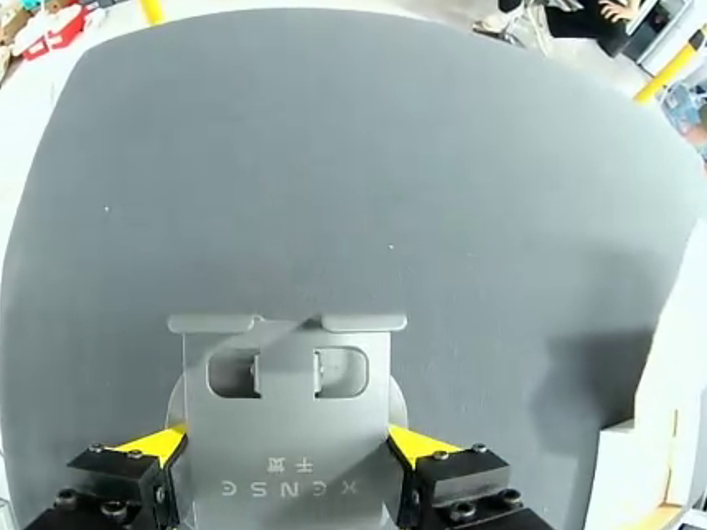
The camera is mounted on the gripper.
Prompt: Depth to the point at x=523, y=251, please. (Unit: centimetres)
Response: 26.2 cm.

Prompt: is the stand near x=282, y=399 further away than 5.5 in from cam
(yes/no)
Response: No.

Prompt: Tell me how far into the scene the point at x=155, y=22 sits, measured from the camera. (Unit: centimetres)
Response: 57.8 cm.

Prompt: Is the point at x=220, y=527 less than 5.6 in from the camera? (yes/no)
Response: Yes.

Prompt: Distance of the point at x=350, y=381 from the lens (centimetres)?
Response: 9.9 cm.

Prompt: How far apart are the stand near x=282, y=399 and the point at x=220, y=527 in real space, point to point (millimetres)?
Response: 49 mm.

